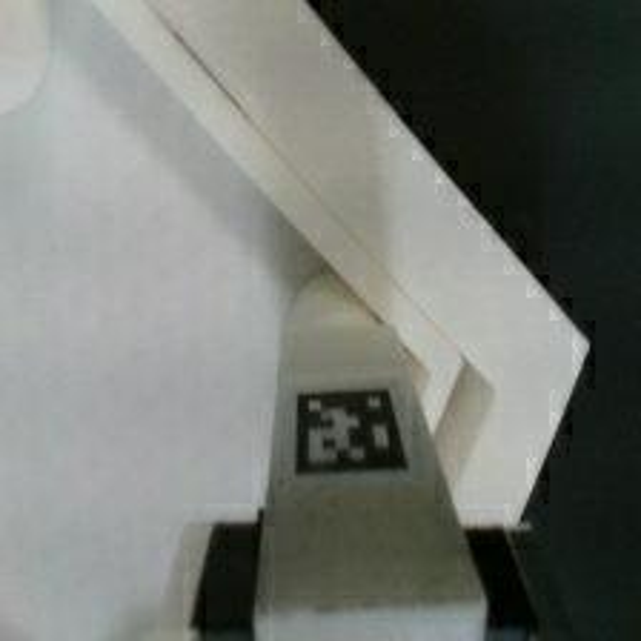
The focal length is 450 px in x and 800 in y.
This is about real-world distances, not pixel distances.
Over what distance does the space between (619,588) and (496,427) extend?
8.8cm

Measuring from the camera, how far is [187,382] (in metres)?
0.15

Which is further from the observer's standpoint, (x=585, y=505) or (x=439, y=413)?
(x=585, y=505)

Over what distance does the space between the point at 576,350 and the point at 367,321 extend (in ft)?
0.20

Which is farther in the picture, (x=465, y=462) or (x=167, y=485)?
(x=167, y=485)

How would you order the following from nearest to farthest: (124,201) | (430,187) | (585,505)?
(430,187) < (124,201) < (585,505)

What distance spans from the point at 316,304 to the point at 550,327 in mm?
66

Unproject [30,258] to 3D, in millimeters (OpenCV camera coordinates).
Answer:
(-92, -10, 141)

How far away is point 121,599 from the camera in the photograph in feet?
0.53

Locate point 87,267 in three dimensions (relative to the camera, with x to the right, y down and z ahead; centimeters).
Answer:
(-7.5, -0.9, 14.3)

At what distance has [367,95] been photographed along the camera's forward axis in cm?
11.4

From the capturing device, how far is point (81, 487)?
15.4cm

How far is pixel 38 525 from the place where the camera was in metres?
0.15

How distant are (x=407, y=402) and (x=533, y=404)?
0.06m

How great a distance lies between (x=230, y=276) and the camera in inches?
5.73

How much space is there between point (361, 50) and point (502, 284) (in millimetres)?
57

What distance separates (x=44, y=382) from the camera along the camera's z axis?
147 millimetres

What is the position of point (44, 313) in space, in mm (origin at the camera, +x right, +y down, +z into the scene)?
(-89, 0, 144)

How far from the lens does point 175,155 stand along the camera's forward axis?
13.9 centimetres

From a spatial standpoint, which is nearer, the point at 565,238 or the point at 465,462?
the point at 465,462

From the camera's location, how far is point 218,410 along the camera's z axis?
0.15 meters

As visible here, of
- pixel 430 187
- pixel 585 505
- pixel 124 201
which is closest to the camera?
pixel 430 187
